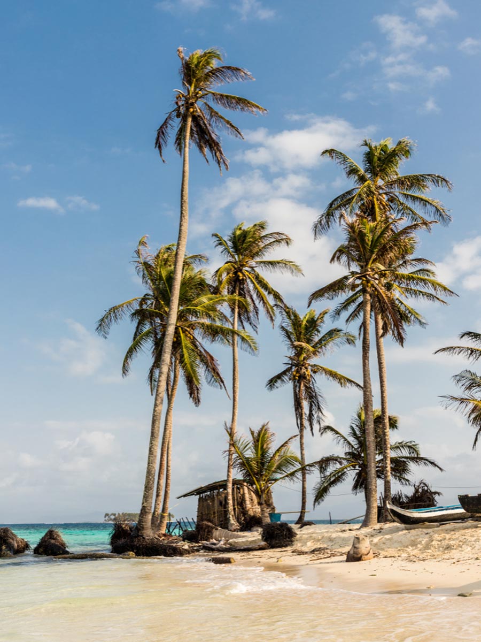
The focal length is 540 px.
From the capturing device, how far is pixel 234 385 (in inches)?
1004

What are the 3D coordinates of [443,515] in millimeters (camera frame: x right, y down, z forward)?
(5739, 5497, 15305)

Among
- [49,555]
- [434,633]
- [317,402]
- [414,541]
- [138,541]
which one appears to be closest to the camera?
[434,633]

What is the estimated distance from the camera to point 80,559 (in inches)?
797

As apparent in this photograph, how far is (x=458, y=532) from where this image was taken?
43.4ft

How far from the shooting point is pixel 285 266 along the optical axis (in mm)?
27812

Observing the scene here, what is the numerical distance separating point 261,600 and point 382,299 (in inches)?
507

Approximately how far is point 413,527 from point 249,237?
52.9 ft

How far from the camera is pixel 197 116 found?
23141 mm

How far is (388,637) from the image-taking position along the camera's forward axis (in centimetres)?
500

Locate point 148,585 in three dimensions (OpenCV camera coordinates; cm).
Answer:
(-180, 518, 1063)

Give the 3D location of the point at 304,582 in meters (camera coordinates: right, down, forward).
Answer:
(1.20, 4.85, 10.05)

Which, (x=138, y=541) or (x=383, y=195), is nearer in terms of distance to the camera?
(x=138, y=541)

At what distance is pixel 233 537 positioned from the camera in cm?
2092

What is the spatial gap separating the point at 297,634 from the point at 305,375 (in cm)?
2232

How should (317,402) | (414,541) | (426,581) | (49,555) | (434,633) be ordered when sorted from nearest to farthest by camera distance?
(434,633) < (426,581) < (414,541) < (49,555) < (317,402)

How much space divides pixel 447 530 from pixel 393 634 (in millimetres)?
9673

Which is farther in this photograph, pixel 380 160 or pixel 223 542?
pixel 380 160

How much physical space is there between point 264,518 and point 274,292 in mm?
10967

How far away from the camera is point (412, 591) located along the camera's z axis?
7863mm

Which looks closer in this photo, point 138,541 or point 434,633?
point 434,633

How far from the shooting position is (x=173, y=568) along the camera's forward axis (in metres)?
14.1

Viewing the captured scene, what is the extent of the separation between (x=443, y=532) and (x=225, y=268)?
16241 mm
